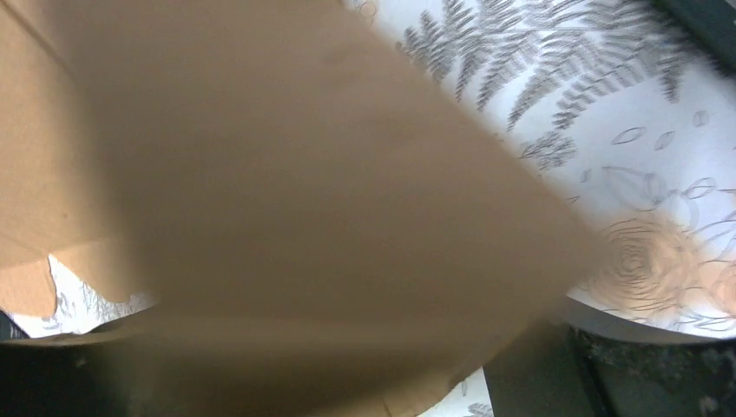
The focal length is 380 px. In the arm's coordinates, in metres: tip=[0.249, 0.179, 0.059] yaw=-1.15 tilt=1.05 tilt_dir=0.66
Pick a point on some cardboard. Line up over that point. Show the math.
Cardboard: at (239, 141)
Going straight down, the gripper lands at: (410, 259)
Gap right in the picture ≈ -0.121 m
Gap up in the picture ≈ 0.080 m
Picture right, in the arm's axes = (cos(yaw), sin(yaw)) = (cos(-1.15), sin(-1.15)) = (0.408, -0.913)
Picture up, in the arm's axes = (-sin(yaw), cos(yaw)) = (0.913, 0.408)
Move = gap right × picture right + gap up × picture up = -0.121 × (0.408, -0.913) + 0.080 × (0.913, 0.408) = (0.024, 0.143) m
New position = tip + move = (0.249, 0.179) + (0.024, 0.143) = (0.273, 0.322) m
Length of the move = √(0.024² + 0.143²) = 0.145 m
Lined up already (within 0.02 m)? 0.145 ≥ 0.02, so no
